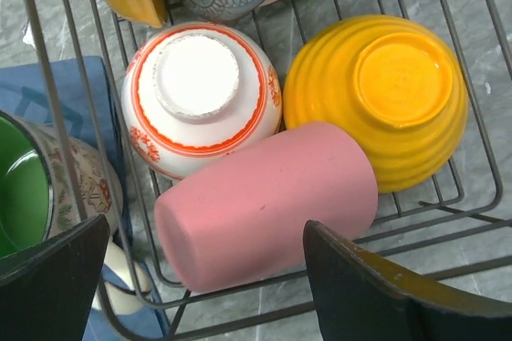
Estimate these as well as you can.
Operator: Judging by the image, how wide do you think the pink cup is? A rough figure will do.
Robot: 7 cm
Operator: The pink cup — how long is it? A rough figure will do.
Robot: 12 cm
Operator: What's the depth to the pink cup? A rough figure will do.
Robot: 16 cm
